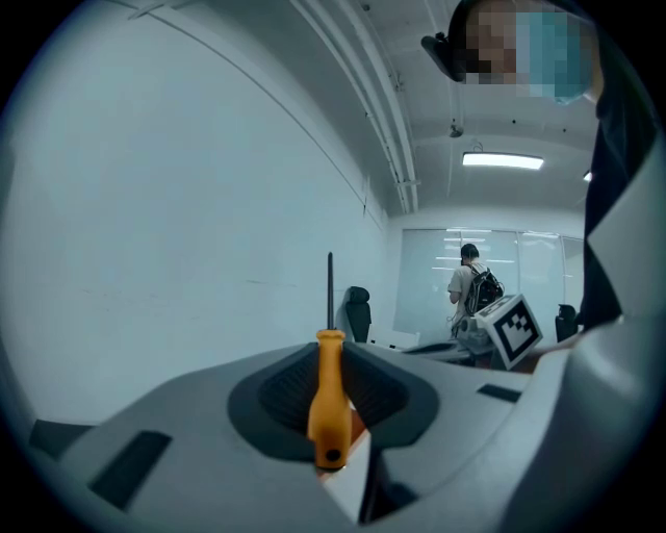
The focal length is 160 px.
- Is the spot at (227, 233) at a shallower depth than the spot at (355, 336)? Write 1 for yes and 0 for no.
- 1
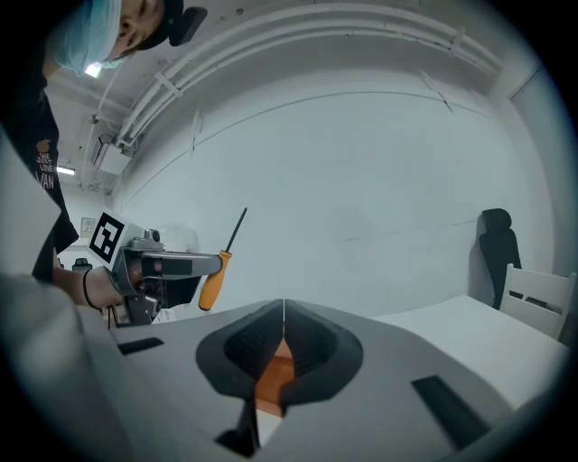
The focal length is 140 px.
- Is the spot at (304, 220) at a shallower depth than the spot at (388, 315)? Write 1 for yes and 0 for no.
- 0
